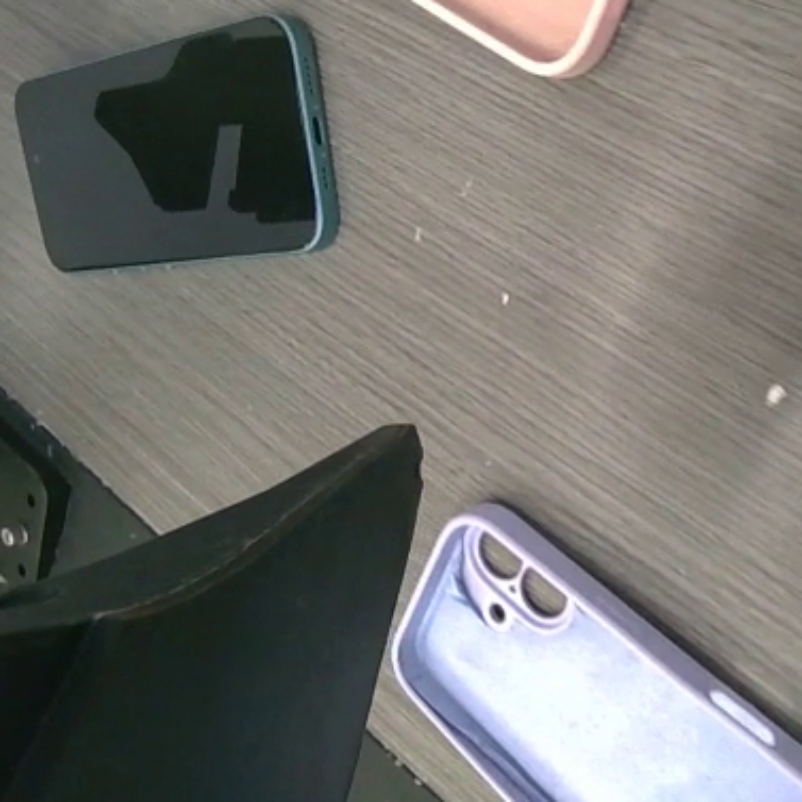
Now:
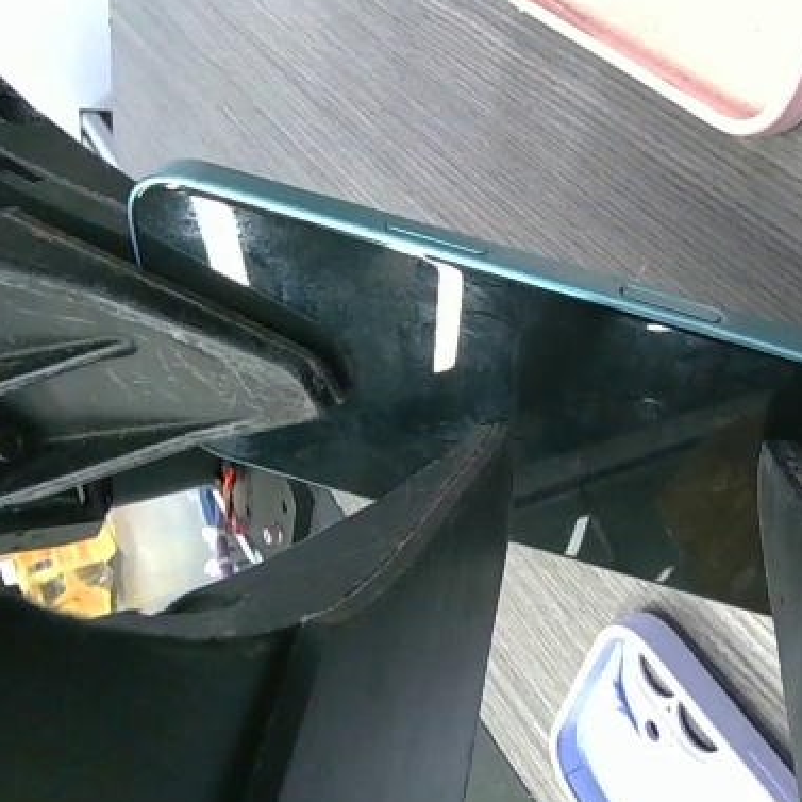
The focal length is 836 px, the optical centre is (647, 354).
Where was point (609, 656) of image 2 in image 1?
[449, 556]
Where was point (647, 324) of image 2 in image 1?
moved
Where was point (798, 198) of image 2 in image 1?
[613, 108]
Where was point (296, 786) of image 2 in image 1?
on the gripper
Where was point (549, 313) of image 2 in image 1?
moved
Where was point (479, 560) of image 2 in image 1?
on the gripper
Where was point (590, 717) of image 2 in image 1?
[431, 622]
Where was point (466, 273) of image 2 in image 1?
moved
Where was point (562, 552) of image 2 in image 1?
moved
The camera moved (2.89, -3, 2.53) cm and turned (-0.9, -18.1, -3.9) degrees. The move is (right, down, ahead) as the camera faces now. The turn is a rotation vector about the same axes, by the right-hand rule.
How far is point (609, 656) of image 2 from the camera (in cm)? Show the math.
Match in image 1: (449, 556)
Lens distortion: small
With the camera's turn undone = (449, 556) rotated by (0.9, 18.1, 3.9) degrees = (704, 532)
Parallax in y = 532 − 656 = -124 px
Pixels from centre = 532 − 354 = 178 px
Depth = (focal length × move down − pixels from centre × move ahead) / parallax = (836 × (-3) − 178 × 2.53) / (-124) = (-2508 − 450.34) / (-124) = -2958.34 / (-124) = 23.9 cm
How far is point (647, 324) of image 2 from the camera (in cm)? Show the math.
Match in image 1: it moved, so can't triangulate
Depth by eye ≈ 13.5 cm
